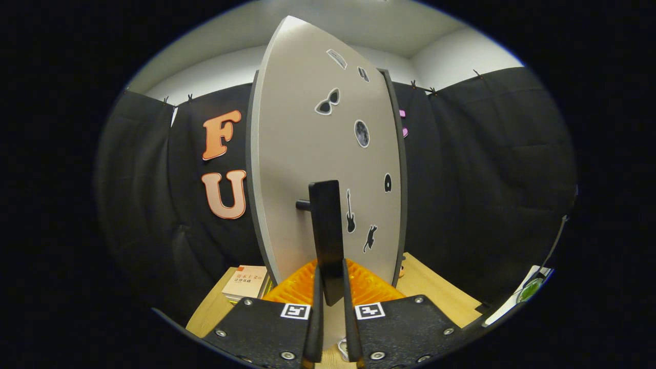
Compared with the wooden table at (435, 292), the point at (457, 274) is farther from the lens by thirty-six centimetres.
The vector from the point at (457, 274) to the book at (246, 281) has a length of one hundred thirty-nine centimetres.
The point at (210, 257) appears at a camera distance of seventy-six centimetres.
Looking at the book at (246, 281) and the point at (413, 178), the camera sits closer to the book at (246, 281).
